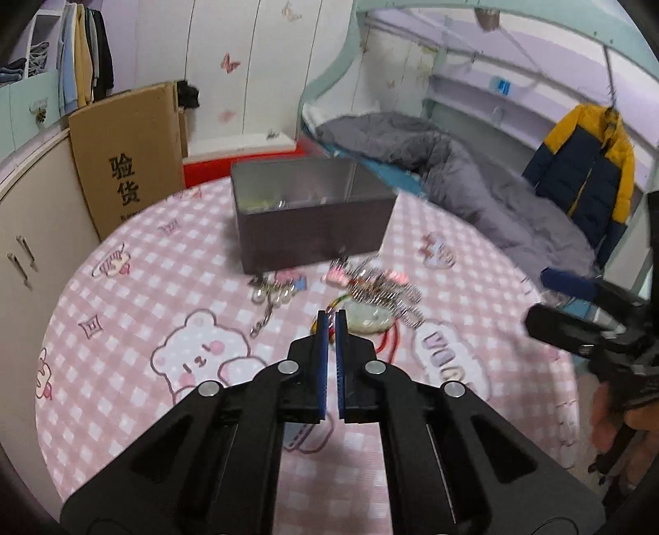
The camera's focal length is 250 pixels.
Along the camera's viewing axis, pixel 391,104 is 1.77 m out.
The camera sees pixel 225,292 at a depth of 0.20 m.
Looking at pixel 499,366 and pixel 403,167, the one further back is pixel 403,167.
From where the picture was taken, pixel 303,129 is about 1.53 m away.
